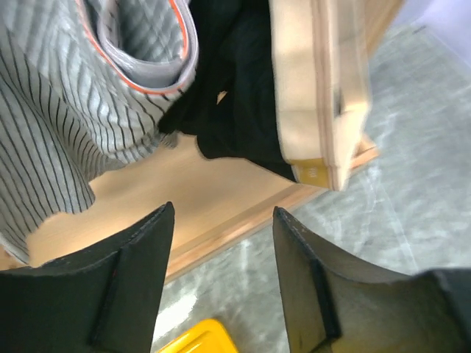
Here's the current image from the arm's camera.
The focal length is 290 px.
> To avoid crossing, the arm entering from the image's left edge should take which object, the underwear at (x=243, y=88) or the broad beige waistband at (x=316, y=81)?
the underwear
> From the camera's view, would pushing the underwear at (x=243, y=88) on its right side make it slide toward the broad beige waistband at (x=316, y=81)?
no
